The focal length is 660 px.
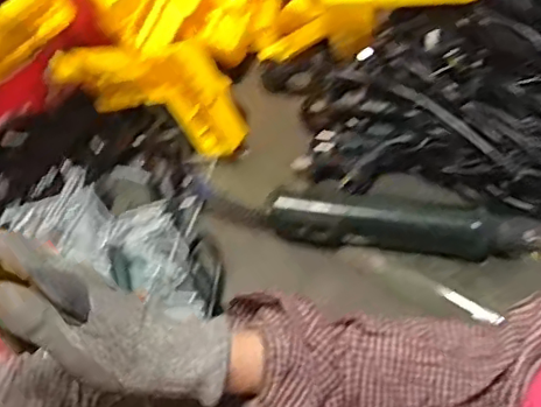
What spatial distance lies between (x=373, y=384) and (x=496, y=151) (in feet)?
0.86

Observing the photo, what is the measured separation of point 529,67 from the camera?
2.071 ft

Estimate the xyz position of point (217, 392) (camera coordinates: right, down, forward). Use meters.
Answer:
(-0.031, 0.111, 0.387)

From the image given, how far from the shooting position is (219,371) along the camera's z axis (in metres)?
0.38

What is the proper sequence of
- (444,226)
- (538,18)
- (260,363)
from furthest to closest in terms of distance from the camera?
1. (538,18)
2. (444,226)
3. (260,363)

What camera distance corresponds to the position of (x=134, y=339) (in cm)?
37.0

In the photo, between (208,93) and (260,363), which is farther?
(208,93)

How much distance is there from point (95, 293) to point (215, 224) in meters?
0.23

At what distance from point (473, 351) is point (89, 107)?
16.95 inches

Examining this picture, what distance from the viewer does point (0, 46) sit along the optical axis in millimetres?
584

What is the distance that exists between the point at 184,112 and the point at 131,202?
9.8cm

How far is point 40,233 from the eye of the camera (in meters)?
0.58

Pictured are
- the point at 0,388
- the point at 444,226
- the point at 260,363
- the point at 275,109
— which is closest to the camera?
the point at 260,363

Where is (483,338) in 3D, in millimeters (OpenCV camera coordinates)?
(139, 88, 432)

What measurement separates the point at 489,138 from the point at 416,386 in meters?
0.27

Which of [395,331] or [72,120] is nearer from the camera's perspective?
[395,331]

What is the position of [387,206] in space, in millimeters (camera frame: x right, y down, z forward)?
(102, 3, 574)

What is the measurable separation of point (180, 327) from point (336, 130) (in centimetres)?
31.9

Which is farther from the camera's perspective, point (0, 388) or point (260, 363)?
point (0, 388)

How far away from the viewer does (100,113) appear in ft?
2.15

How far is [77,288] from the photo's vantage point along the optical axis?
1.198 feet

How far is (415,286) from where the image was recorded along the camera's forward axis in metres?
0.56

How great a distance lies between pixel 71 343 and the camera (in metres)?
0.36
